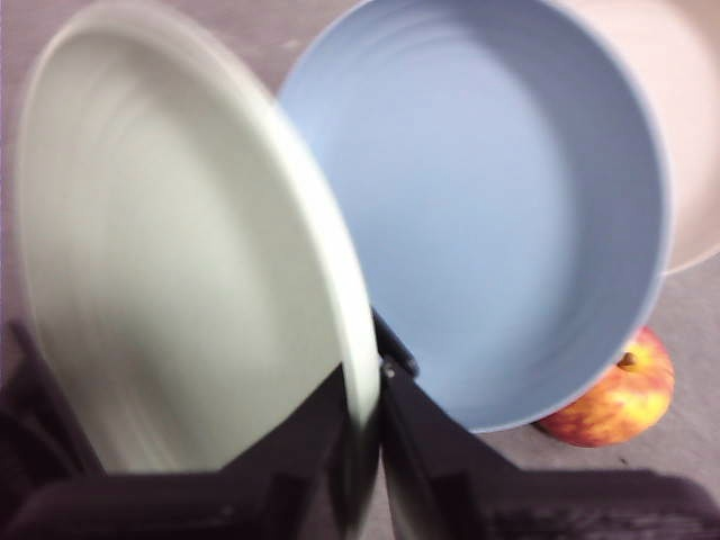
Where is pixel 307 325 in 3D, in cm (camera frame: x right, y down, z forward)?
(-1.7, 1.6, 14.5)

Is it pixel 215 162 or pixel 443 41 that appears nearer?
pixel 215 162

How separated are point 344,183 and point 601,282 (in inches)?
5.49

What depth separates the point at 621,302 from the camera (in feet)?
0.633

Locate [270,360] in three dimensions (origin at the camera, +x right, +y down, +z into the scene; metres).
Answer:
(-0.031, 0.029, 0.164)

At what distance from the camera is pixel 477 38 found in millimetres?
227

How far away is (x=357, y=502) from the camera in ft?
0.320

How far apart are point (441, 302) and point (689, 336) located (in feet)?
0.792

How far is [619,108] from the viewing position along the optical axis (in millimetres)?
186

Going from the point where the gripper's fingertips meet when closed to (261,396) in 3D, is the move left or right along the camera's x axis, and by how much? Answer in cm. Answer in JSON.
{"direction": "left", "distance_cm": 2.3}

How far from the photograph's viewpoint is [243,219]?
6.27 inches

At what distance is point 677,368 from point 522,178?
0.233 m

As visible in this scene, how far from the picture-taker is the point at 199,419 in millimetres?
192

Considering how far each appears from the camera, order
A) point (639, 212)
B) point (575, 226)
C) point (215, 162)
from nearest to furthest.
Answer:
point (215, 162) → point (639, 212) → point (575, 226)

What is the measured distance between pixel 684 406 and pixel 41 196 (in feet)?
1.292

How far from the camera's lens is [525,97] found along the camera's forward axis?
8.61 inches

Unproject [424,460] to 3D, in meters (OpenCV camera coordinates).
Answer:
(0.008, 0.027, 0.074)

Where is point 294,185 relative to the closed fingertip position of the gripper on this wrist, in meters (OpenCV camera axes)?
(-0.021, -0.053, 0.014)

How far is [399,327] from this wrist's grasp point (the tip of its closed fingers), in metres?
0.148

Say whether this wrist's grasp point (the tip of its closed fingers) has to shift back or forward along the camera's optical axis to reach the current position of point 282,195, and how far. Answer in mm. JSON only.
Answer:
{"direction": "forward", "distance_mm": 19}

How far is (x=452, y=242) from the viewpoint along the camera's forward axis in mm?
249

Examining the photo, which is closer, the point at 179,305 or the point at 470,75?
the point at 179,305

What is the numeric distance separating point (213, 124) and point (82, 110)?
0.208 ft

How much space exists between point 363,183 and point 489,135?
72 mm

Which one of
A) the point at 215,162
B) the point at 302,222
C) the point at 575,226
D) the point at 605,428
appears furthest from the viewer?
the point at 605,428

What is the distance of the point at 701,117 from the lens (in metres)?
0.309

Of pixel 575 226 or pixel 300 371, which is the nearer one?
pixel 300 371
